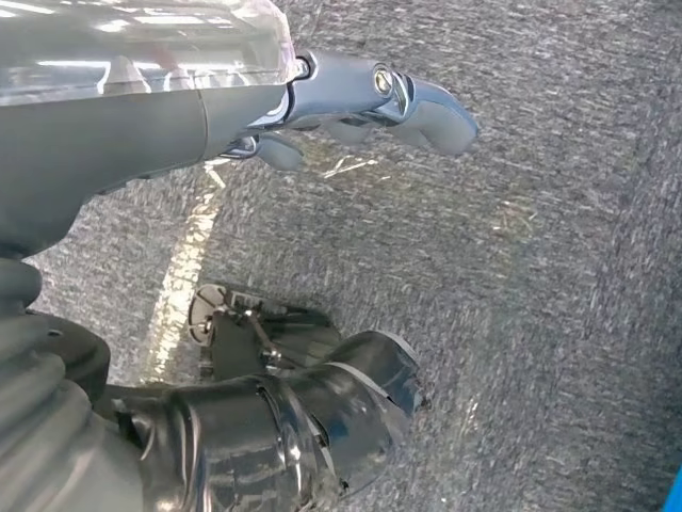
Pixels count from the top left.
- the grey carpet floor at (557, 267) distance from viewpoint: 22 centimetres
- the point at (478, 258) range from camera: 23 centimetres
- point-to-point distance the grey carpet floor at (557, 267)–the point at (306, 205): 13 centimetres
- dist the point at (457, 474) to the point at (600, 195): 16 centimetres
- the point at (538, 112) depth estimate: 21 centimetres
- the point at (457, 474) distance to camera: 25 centimetres
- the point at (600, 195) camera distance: 21 centimetres
